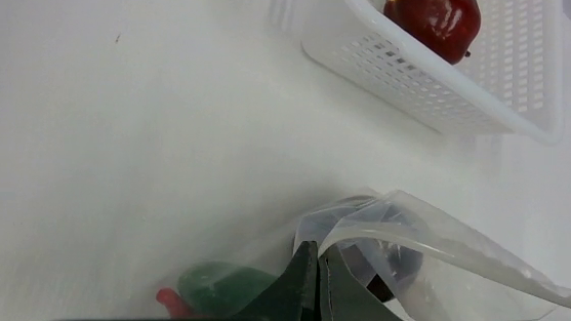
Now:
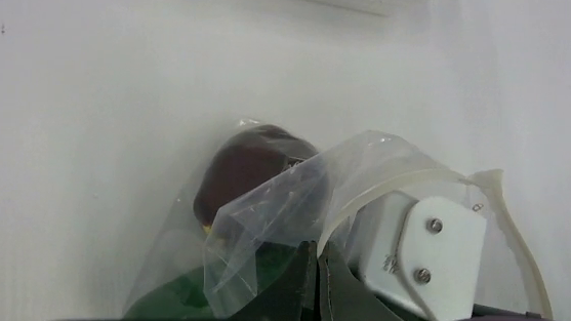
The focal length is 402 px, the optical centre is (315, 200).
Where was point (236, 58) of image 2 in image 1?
[304, 127]
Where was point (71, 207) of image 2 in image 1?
[116, 218]
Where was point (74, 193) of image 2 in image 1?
[124, 205]
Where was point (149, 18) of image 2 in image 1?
[242, 68]
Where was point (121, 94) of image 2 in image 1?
[197, 126]
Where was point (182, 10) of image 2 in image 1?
[272, 71]
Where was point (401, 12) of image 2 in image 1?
[448, 131]
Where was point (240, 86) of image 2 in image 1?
[301, 152]
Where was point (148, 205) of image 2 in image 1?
[187, 238]
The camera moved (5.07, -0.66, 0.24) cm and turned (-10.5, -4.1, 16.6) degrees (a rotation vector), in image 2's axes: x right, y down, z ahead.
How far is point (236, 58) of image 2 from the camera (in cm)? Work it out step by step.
In image 1: (304, 127)
Lens distortion: small
Corrected for the turn = (304, 127) rotated by (10.5, 4.1, -16.6) degrees = (300, 51)
Parallax in x = 300 − 236 = 64 px
Pixels from centre = 300 − 315 = -15 px
Depth = (focal length × move right − pixels from centre × move ahead) ÷ parallax = (402 × 5.07 − (-15) × 0.24) ÷ 64 = (2038.14 − (-3.6)) ÷ 64 = 2041.74 ÷ 64 = 31.9 cm
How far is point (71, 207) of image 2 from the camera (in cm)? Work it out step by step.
In image 1: (116, 218)
Lens distortion: small
Corrected for the turn = (116, 218) rotated by (10.5, 4.1, -16.6) degrees = (153, 196)
Parallax in x = 153 − 71 = 82 px
Pixels from centre = 153 − 315 = -162 px
Depth = (focal length × move right − pixels from centre × move ahead) ÷ parallax = (402 × 5.07 − (-162) × 0.24) ÷ 82 = (2038.14 − (-38.88)) ÷ 82 = 2077.02 ÷ 82 = 25.3 cm
